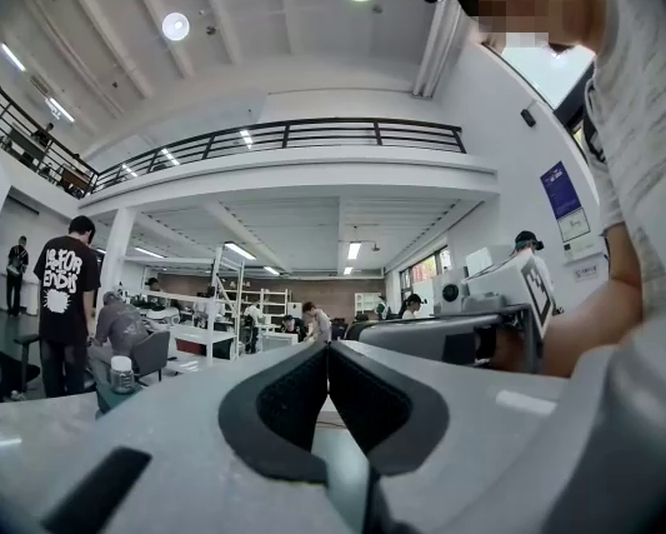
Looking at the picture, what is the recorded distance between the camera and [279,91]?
2831mm

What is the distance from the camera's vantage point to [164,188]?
79.16 inches

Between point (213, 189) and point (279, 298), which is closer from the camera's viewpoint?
point (213, 189)

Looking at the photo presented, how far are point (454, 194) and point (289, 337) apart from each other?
289.4 centimetres

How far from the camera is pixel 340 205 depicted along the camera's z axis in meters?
2.558

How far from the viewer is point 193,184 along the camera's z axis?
1.994 m

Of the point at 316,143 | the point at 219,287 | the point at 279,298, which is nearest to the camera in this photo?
the point at 219,287

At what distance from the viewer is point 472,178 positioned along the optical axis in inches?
79.36

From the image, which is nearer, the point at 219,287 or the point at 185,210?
the point at 219,287

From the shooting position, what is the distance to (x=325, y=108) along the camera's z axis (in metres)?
2.658

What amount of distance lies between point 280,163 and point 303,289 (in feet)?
15.771

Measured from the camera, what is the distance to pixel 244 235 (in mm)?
3710

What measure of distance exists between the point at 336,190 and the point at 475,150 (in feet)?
7.773

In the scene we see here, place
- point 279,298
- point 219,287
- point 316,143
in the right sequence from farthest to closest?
point 279,298 → point 316,143 → point 219,287

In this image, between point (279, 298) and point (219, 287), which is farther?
point (279, 298)

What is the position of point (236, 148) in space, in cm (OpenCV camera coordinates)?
(-152.2, -186.0, 243.2)

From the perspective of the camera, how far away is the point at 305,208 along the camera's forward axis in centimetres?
307.5

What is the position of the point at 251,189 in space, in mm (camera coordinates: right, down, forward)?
(-952, -900, 1981)

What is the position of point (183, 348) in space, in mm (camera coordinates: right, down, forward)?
(-2275, 1297, 2334)

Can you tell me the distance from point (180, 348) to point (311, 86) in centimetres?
523.4

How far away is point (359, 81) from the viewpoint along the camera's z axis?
2655 mm

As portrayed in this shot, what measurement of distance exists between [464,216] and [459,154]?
120.5 cm

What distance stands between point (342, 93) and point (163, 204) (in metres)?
3.705
